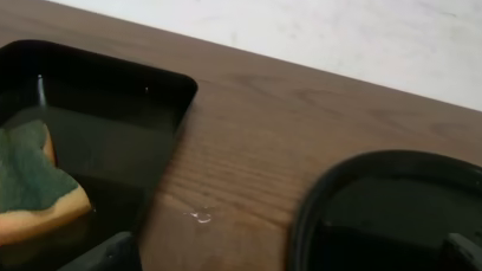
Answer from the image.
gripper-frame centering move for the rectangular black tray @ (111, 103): Left by 18.3cm, then down by 8.8cm.
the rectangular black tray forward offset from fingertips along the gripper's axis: 29.1cm.
